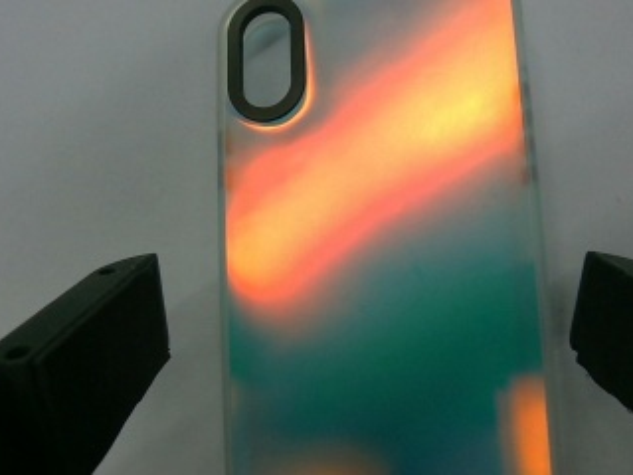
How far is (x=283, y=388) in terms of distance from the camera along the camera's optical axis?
0.108 metres

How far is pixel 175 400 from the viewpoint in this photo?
0.112 m

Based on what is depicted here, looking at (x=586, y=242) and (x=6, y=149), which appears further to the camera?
(x=6, y=149)

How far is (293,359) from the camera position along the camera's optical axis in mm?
108

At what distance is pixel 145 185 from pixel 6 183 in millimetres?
43

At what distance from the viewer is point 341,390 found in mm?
105

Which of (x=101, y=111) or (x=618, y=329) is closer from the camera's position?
(x=618, y=329)

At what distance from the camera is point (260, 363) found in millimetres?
109

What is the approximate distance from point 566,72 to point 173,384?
12.8 cm

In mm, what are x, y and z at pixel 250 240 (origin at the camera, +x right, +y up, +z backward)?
(-17, -1, -113)

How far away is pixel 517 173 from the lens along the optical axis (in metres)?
0.104

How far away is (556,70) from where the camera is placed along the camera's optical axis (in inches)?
4.16

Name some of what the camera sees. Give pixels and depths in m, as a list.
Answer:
- case (380,246): 0.107 m

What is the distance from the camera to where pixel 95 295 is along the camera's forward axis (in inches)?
2.84

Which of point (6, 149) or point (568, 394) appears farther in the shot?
point (6, 149)

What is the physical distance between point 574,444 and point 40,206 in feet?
0.497

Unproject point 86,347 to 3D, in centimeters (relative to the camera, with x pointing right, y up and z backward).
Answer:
(-3.5, -1.7, -6.6)

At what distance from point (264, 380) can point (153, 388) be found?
0.097ft
